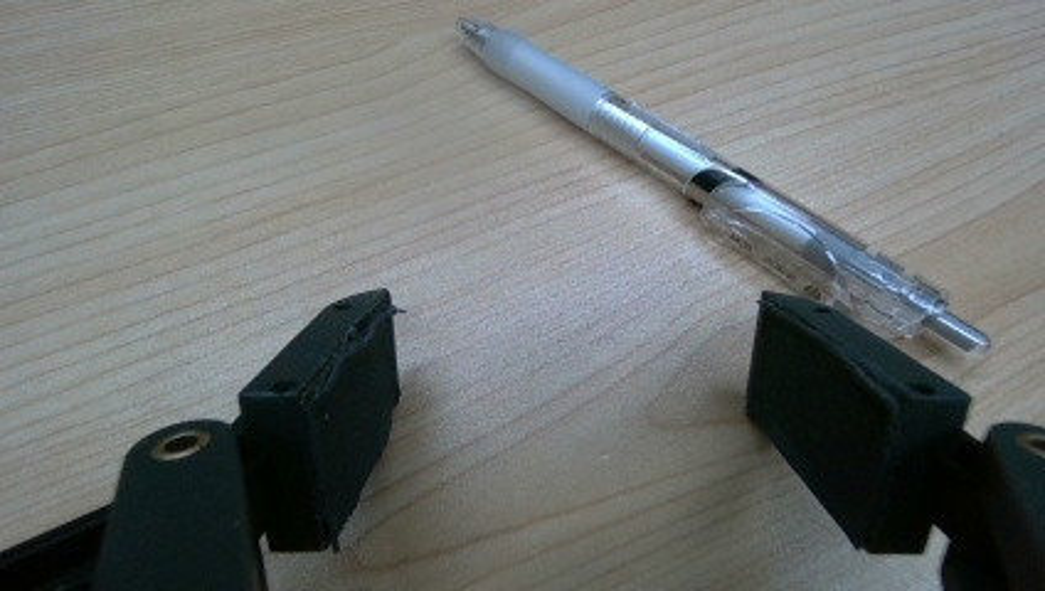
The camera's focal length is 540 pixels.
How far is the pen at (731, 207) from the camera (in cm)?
13.1
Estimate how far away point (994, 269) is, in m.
0.12
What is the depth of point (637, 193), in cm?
13.1
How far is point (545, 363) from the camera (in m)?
0.11
